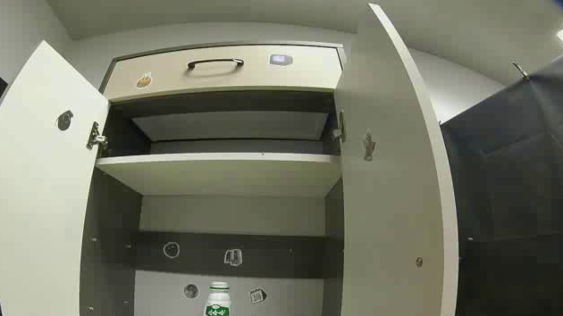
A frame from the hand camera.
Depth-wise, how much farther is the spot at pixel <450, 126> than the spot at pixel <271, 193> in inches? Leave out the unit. 19.3
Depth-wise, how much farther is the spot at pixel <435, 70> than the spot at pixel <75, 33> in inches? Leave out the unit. 16.8
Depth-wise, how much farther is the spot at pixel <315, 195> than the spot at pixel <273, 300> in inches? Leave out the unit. 3.8
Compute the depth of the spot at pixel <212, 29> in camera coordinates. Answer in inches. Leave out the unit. 74.2
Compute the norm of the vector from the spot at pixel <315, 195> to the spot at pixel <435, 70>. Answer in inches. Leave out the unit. 81.9
